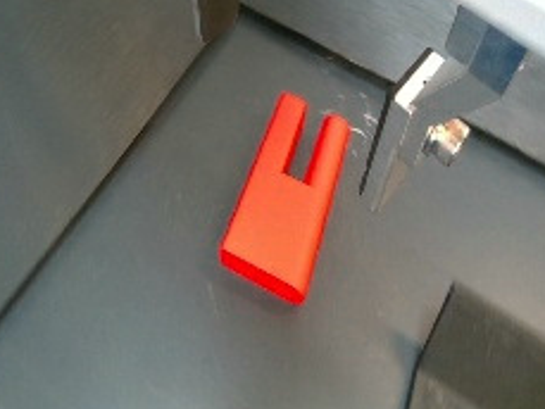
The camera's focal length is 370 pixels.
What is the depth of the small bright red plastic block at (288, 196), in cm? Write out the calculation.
Physical size ~ 4.9 cm
Edge pixels: (249, 181), (326, 212)
Size in the image = sqrt((326 - 249)**2 + (212 - 181)**2) = 83 px
Depth = focal length * physical size / size in the image = 370 * 4.9 / 83 = 21.8 cm
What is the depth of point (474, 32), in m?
0.090
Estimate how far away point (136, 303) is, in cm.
21.3
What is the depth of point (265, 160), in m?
0.238
